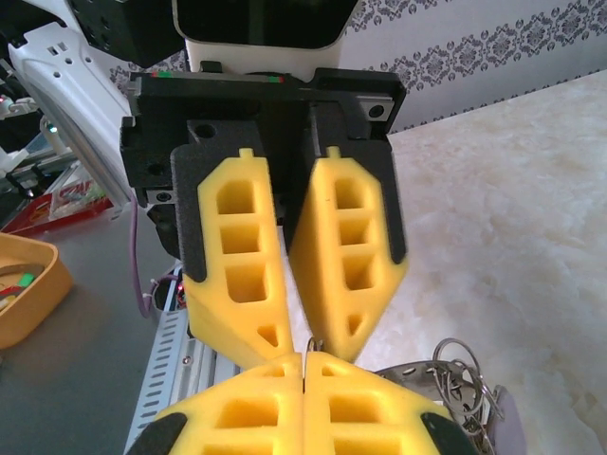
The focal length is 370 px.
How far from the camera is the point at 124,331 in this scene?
481 millimetres

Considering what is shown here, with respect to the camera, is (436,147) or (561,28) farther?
(561,28)

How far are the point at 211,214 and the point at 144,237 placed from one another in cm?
59.2

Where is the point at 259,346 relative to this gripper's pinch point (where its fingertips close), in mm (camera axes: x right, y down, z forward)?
(-12, -6, 1)

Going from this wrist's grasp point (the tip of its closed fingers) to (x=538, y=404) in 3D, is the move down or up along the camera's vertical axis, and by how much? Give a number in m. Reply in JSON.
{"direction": "down", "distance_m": 0.100}

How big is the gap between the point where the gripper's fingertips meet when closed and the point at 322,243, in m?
0.036

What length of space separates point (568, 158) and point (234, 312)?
0.553 metres

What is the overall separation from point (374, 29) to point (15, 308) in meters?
0.685

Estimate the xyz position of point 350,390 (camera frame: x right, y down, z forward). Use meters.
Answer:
(0.009, 0.030, 0.071)

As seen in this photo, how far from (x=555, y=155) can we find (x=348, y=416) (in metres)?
0.559

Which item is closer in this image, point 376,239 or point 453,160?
point 376,239

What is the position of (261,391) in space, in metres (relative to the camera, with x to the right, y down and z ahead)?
(-0.008, 0.031, 0.071)

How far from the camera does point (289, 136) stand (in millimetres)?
132

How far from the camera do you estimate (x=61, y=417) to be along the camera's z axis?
0.407m

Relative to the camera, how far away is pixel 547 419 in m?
0.280

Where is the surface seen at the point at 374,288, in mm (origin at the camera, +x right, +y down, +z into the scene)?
(20, 17, 108)

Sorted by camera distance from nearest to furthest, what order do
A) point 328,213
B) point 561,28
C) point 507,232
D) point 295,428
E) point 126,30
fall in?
point 295,428
point 328,213
point 126,30
point 507,232
point 561,28

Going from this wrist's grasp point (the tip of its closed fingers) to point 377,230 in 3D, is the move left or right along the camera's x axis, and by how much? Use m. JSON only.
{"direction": "right", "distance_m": 0.022}

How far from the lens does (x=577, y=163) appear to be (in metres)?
0.477

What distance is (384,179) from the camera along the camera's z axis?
4.66 inches

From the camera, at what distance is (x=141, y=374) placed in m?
0.422

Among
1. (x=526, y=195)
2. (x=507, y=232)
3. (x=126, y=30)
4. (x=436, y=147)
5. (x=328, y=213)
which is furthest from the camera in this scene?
(x=436, y=147)

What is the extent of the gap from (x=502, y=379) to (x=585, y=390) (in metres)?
0.058

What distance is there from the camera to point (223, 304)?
9.5 centimetres

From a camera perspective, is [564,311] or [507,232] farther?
[507,232]

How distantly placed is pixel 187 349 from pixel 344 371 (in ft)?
1.287

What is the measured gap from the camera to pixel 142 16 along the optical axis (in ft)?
0.611
